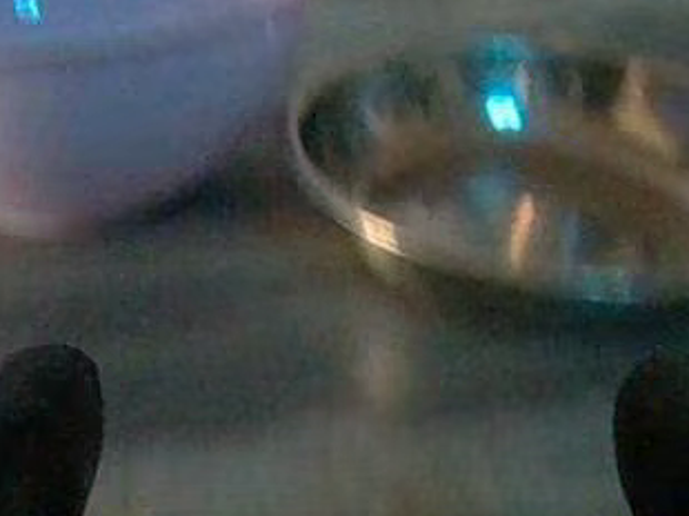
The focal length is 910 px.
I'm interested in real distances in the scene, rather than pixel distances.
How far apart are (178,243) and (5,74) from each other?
0.066 m

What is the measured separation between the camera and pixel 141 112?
0.204 meters

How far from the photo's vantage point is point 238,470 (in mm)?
172

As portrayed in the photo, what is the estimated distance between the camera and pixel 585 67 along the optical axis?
0.281m

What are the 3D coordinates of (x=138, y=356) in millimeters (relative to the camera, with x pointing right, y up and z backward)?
(-46, -22, -199)

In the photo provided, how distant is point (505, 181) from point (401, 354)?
0.078 m

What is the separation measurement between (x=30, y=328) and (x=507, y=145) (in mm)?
146

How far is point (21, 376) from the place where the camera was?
0.087 m

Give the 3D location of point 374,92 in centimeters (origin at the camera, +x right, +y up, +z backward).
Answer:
(0.9, 4.8, -27.0)

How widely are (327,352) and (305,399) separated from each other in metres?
0.016

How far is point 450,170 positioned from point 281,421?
10.5cm

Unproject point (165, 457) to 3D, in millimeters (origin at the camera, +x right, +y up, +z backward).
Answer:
(-35, -39, -174)

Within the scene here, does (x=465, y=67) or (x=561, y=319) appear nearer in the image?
(x=561, y=319)

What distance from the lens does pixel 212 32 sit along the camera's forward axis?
0.201m

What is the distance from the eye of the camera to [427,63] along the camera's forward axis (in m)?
0.280

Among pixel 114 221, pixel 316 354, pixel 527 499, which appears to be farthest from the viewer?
pixel 114 221

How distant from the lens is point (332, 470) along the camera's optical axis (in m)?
0.173

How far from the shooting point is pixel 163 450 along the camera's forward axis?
176 millimetres

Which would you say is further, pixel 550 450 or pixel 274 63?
pixel 274 63

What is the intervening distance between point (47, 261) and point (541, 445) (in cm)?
13.1

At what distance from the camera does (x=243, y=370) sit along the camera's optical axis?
0.196 m

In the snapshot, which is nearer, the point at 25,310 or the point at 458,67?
the point at 25,310

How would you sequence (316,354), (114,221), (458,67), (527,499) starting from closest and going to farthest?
(527,499)
(316,354)
(114,221)
(458,67)
